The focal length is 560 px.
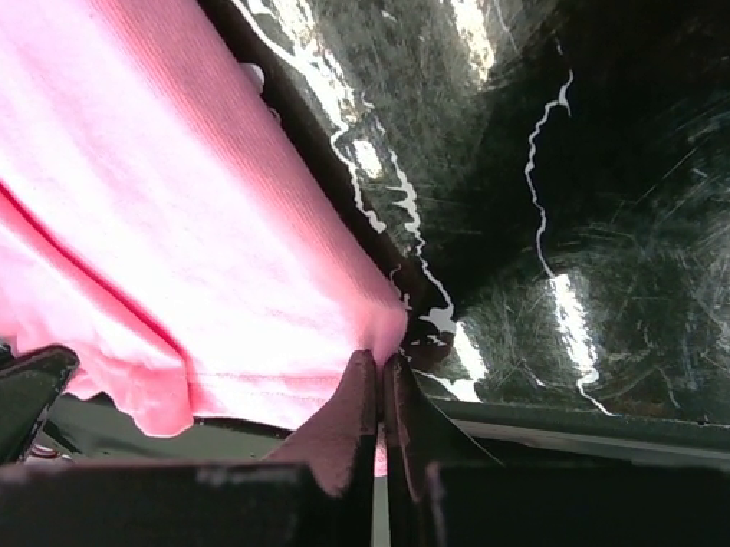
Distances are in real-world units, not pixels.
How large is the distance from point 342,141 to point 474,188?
0.027 meters

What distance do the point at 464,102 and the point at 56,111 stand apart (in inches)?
3.85

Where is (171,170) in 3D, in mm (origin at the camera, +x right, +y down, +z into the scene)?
(-43, -23, 128)

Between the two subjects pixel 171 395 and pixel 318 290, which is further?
pixel 171 395

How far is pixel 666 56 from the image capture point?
7.5 centimetres

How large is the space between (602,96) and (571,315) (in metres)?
0.050

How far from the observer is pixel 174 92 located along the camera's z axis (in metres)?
0.106

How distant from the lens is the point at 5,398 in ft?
0.818

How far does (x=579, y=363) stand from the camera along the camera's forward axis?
126mm

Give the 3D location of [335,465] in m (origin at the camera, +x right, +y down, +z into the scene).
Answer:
(-0.004, 0.026, 0.076)

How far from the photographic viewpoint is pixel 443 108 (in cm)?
9.5

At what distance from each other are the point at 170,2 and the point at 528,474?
0.098 meters

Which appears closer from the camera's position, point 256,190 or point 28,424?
point 256,190

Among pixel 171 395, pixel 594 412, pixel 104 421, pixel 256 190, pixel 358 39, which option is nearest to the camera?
pixel 358 39

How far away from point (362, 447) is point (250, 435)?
182 mm

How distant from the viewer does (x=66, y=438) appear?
438 millimetres

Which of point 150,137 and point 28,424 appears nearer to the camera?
point 150,137

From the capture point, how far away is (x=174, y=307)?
0.181m

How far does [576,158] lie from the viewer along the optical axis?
9.1cm

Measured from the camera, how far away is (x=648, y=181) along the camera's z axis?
0.289ft

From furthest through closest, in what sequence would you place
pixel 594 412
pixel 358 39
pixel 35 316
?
pixel 35 316 > pixel 594 412 > pixel 358 39

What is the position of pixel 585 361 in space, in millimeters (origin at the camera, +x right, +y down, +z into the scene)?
(50, 20, 125)

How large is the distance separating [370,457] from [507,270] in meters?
0.053
